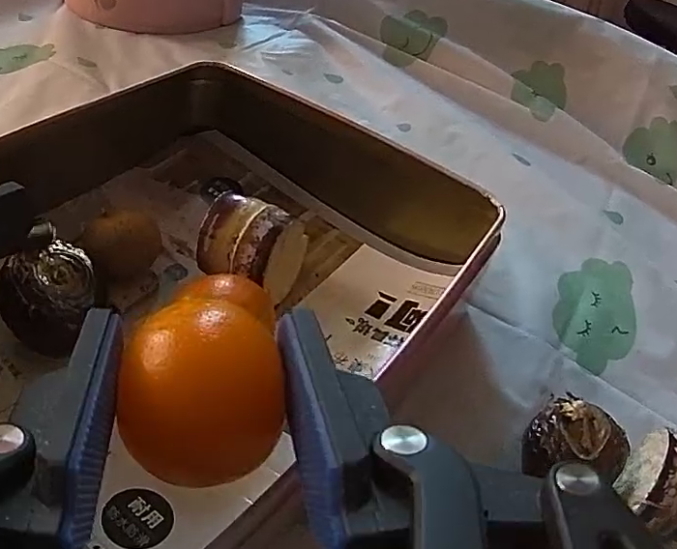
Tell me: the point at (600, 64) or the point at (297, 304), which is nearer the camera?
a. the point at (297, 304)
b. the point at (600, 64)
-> a
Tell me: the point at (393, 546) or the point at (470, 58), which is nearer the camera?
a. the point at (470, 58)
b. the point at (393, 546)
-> b
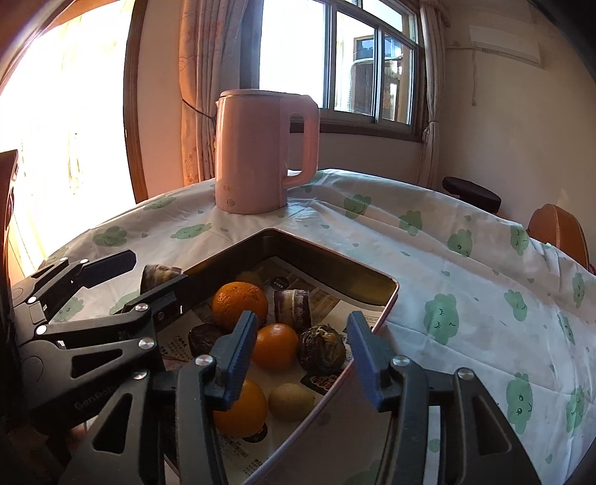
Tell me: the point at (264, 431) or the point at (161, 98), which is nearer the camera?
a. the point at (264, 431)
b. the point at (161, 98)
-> a
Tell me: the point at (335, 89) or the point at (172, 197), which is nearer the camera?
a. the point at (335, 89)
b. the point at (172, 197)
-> b
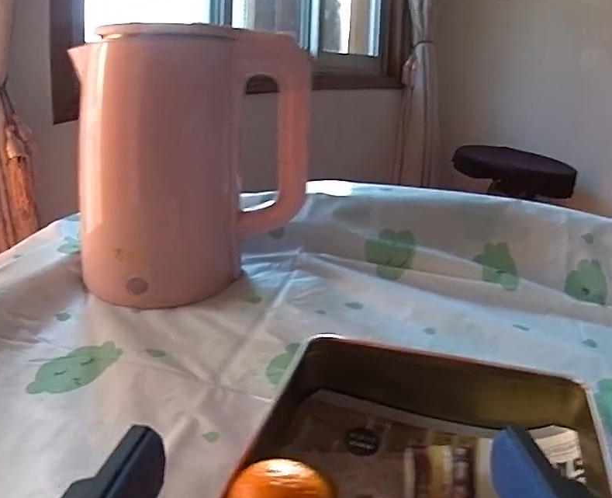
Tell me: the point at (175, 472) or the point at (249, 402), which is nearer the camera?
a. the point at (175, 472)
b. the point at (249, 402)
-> a
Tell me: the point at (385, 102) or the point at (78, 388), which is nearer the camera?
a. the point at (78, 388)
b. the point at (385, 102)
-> a
